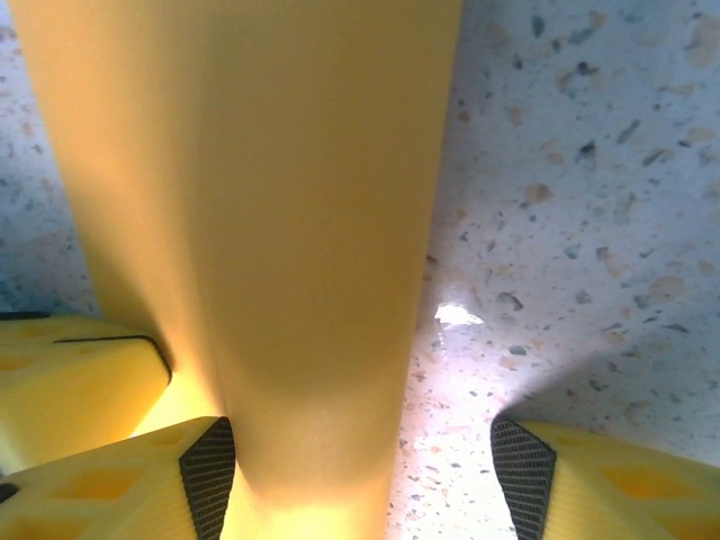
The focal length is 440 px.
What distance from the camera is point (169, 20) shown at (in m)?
0.07

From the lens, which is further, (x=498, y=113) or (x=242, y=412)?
(x=242, y=412)

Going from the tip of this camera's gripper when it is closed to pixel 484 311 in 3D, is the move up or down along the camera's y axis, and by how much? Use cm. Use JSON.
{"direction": "up", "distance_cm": 2.8}

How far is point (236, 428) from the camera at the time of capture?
106 millimetres

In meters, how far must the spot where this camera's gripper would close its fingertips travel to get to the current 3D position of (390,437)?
0.01

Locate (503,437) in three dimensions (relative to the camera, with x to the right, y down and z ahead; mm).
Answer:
(29, 33, 89)

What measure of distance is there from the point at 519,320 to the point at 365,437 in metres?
0.04

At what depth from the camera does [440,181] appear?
0.236 ft

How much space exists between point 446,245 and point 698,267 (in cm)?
3.7

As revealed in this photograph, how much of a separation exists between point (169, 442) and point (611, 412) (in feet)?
0.26

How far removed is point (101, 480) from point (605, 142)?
9.1cm

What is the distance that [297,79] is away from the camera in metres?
0.07

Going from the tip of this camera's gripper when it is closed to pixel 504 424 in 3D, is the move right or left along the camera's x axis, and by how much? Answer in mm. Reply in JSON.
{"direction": "right", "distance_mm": 27}

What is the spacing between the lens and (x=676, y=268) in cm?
6.6

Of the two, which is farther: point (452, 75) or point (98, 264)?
point (98, 264)

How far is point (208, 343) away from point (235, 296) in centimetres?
1.8

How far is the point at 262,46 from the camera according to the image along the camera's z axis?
0.217 ft

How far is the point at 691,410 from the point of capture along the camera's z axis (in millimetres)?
75

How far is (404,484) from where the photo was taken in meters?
0.11

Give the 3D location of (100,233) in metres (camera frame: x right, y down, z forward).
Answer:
(-0.061, -0.010, 0.103)

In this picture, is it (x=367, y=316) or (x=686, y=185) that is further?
(x=367, y=316)

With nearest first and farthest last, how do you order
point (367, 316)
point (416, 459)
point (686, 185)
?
point (686, 185) → point (367, 316) → point (416, 459)

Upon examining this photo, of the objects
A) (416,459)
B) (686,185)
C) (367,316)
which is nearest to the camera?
(686,185)

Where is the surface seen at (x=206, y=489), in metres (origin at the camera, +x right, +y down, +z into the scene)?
(-0.028, 0.039, 0.078)

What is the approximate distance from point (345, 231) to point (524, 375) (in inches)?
1.71

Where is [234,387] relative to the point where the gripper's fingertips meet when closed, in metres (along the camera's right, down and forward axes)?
(-0.030, -0.009, 0.008)

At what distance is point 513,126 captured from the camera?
0.06 metres
